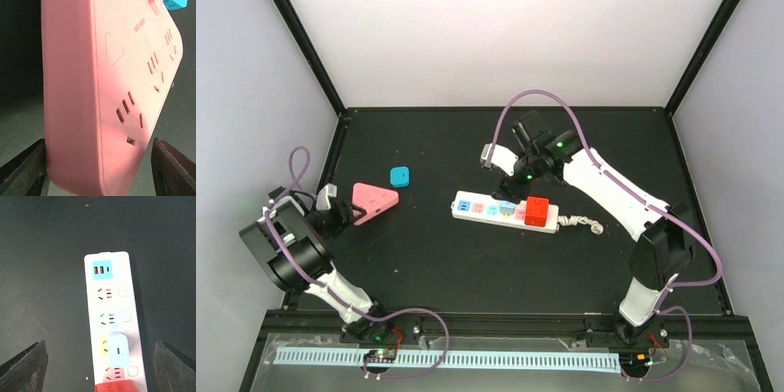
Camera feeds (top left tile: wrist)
distance from fingertips to the pink block seen at (105, 78):
1.7in.
